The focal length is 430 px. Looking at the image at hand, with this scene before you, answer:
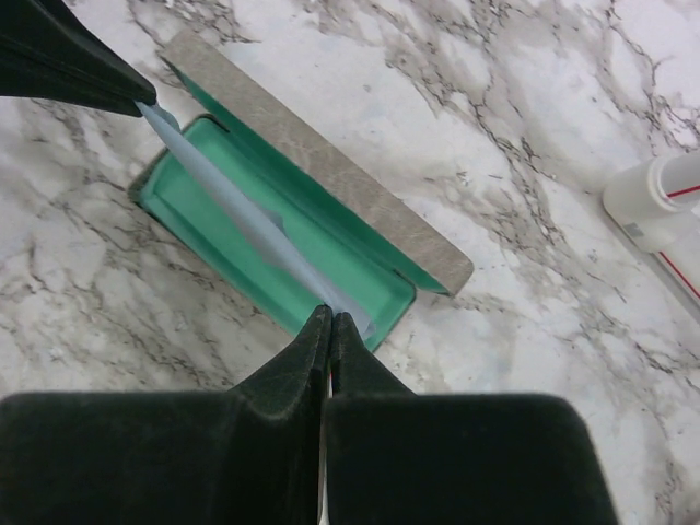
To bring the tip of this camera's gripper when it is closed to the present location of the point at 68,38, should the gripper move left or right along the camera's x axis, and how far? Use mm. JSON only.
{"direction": "left", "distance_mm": 74}

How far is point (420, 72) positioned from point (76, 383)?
27.4 centimetres

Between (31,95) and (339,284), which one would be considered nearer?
(31,95)

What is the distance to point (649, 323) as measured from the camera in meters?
0.28

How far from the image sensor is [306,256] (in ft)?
0.82

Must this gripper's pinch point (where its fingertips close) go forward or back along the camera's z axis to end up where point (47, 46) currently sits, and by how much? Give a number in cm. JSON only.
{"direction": "back", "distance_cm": 3.4}

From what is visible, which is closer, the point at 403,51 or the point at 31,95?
the point at 31,95

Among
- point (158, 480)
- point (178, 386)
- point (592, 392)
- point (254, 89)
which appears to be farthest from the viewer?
point (592, 392)

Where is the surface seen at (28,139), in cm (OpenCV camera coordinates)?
(-18.6, -7.2, 24.2)

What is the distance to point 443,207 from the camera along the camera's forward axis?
0.871ft

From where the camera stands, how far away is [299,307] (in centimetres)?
24.5

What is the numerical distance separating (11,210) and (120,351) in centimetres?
10.1

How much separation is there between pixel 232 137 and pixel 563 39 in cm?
22.6

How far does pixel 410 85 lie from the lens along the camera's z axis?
0.27m

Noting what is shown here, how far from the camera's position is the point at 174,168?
0.795ft

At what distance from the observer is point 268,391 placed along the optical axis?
80 millimetres

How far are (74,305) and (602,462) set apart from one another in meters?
0.33

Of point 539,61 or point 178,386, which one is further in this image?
point 539,61

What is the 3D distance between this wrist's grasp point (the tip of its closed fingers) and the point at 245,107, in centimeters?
9.5

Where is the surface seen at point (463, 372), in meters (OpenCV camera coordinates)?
(0.067, 0.065, 0.260)

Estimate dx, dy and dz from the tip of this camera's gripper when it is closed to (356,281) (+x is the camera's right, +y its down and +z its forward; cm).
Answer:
(0.7, -1.0, 10.0)

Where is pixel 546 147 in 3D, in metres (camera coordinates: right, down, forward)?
(0.125, -0.077, 0.276)

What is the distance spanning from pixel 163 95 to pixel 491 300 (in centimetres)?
23.3

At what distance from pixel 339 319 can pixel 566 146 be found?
0.22m

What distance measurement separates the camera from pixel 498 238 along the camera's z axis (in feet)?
0.88

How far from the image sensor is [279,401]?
74mm

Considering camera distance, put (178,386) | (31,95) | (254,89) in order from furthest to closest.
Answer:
(178,386) → (254,89) → (31,95)
